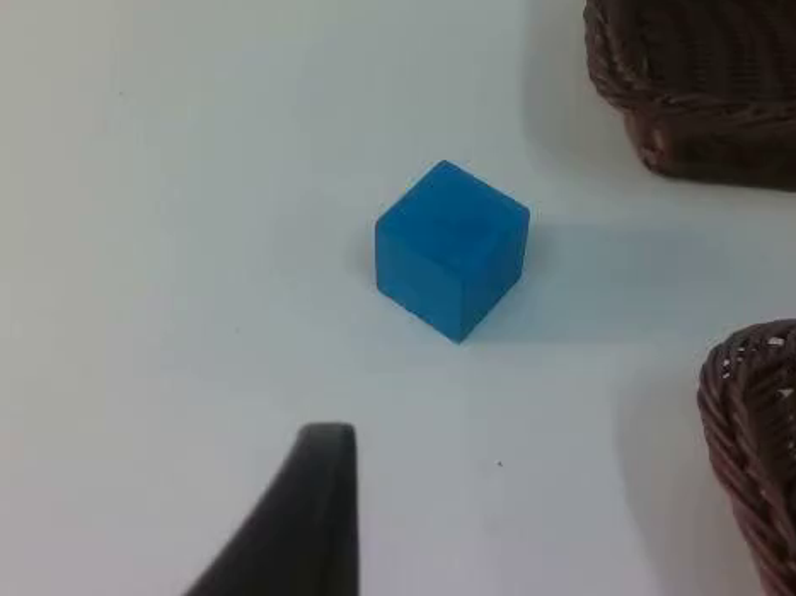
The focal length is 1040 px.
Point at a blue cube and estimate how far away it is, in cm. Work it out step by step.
Location: (450, 251)
Edges: (407, 309), (490, 188)
Apparent span = √((490 − 407)² + (309 − 188)²) = 147 px
Actual span ≈ 6.6 cm
Distance = focal length × actual span ÷ apparent span = 1040 × 6.6 ÷ 147 = 46.7 cm
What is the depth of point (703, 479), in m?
0.101
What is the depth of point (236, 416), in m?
0.443
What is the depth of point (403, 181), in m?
0.527
